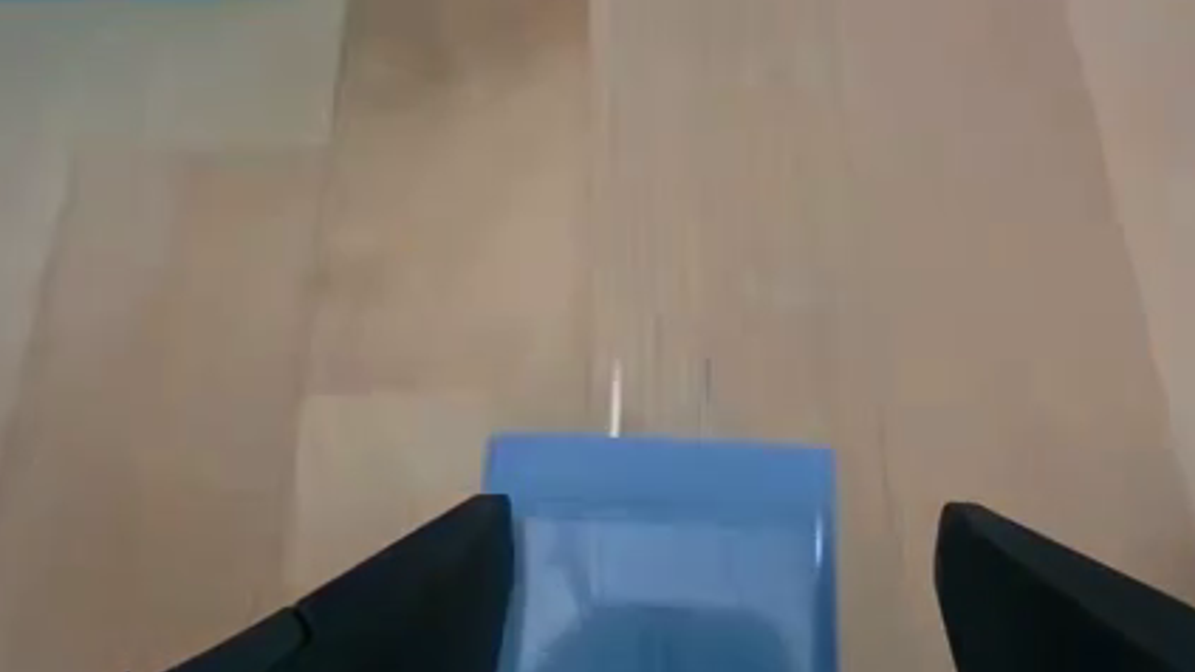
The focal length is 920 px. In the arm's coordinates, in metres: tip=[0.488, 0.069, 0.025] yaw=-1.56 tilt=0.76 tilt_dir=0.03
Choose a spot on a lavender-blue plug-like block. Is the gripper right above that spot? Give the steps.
Lavender-blue plug-like block: pixel (656, 625)
Spot straight below the gripper: (720, 538)
Gap right in the image ≈ -0.007 m
Gap up in the image ≈ -0.011 m
Image right, in the arm's axes = (cos(yaw), sin(yaw)) = (cos(-1.56), sin(-1.56)) = (0.011, -1.000)
Image up, in the arm's axes = (-sin(yaw), cos(yaw)) = (1.000, 0.011)
Move = gap right × image right + gap up × image up = -0.007 × (0.011, -1.000) + (-0.011) × (1.000, 0.011) = (-0.011, 0.007) m
Target = tip + move = (0.488, 0.069) + (-0.011, 0.007) = (0.477, 0.076) m
Distance to move = √((-0.011)² + 0.007²) = 0.013 m
Lined up (within 0.02 m)? 0.013 < 0.02, so yes
